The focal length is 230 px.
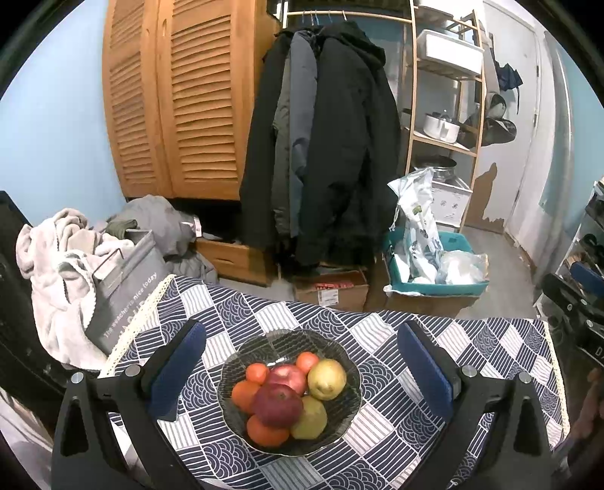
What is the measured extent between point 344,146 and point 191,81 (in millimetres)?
553

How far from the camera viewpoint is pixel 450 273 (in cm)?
62.4

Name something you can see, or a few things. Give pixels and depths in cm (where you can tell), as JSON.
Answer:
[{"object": "blue-and-white patterned tablecloth", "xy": [396, 444]}, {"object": "teal crate", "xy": [439, 286], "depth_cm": 58.4}, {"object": "dark glass bowl", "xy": [348, 399]}, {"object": "yellow-green pear", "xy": [310, 418], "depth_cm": 28.5}, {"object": "wooden shelf rack", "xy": [446, 143], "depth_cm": 65.8}, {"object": "grey laundry basket", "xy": [125, 286], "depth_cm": 44.3}]

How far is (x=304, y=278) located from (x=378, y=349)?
54.9cm

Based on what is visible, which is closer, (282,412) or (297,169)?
(282,412)

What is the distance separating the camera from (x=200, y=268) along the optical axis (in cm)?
94.4

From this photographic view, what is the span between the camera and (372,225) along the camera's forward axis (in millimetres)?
695

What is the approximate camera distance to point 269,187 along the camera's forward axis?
0.65 meters

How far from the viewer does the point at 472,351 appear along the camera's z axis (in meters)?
0.40

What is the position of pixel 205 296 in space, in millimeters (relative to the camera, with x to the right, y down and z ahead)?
(-228, 101, 521)

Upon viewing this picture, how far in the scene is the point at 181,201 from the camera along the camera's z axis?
36.73 inches

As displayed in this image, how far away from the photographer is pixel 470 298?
2.000 ft

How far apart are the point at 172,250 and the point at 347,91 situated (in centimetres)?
77.5

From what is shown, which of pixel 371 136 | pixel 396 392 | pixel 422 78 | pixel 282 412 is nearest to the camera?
pixel 282 412

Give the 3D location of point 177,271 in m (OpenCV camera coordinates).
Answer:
(-0.488, 0.069, 0.827)

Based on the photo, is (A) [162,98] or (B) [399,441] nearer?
(B) [399,441]

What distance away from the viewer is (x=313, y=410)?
0.29m

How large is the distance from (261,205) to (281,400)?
0.55 m
